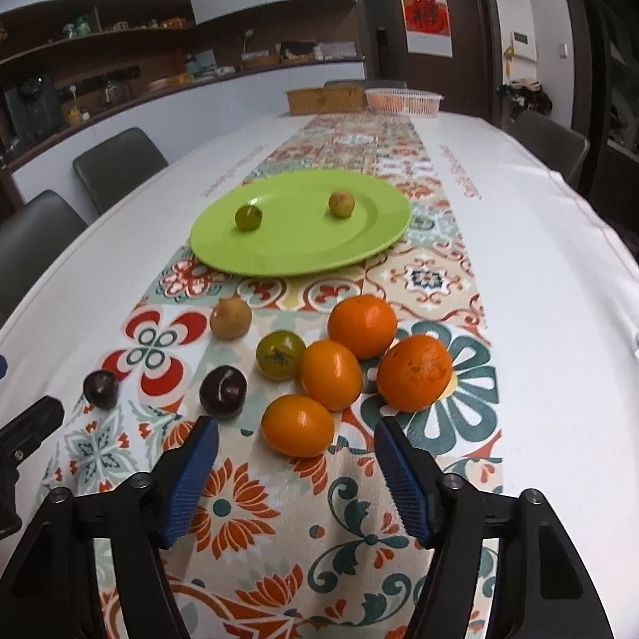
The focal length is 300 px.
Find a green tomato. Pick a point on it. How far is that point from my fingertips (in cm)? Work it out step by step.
Where the fingertips would meet: at (298, 422), depth ≈ 12.9 cm
Green tomato: at (279, 351), depth ≈ 16.5 cm
Forward = object depth − fingertip depth = 16.5 − 12.9 = 3.6 cm
Right of the fingertips ≈ -1.0 cm
Down from the fingertips ≈ -2.9 cm
Total distance = √(forward² + right² + down²) = √(3.6² + (-1.0)² + (-2.9)²) = 4.7 cm
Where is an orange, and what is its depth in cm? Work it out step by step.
Position in the image: (331, 376)
Edge pixels: (303, 355), (359, 393)
Size in pixels = √((359 − 303)² + (393 − 355)²) = 68 px
Actual size ≈ 3.5 cm
Distance = focal length × actual size / size in pixels = 300 × 3.5 / 68 = 15.4 cm
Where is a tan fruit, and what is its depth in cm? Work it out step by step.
Position in the image: (230, 320)
Edge pixels: (230, 297), (230, 339)
Size in pixels = 339 − 297 = 42 px
Actual size ≈ 2.8 cm
Distance = focal length × actual size / size in pixels = 300 × 2.8 / 42 = 20.0 cm
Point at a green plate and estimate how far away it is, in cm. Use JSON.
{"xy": [301, 238], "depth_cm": 26.9}
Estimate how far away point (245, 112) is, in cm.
160.2
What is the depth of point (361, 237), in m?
0.24
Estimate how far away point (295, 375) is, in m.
0.17
